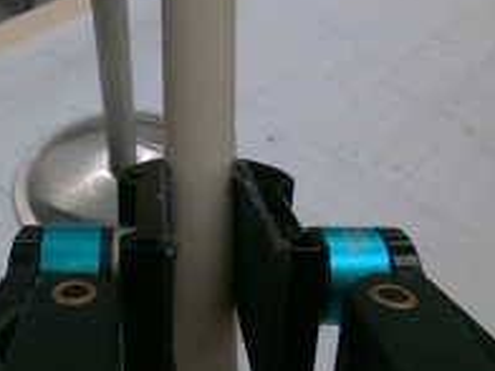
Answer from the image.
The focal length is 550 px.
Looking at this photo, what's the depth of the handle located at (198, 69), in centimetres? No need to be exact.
Roughly 9 centimetres.

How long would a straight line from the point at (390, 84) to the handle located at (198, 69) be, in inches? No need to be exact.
Roughly 16 inches.

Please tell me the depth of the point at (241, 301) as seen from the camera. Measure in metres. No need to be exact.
Roughly 0.10 metres.

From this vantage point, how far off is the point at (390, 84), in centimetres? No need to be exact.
Roughly 47 centimetres.

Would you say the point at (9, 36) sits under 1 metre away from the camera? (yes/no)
Yes.

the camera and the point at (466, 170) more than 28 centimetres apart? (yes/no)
Yes.

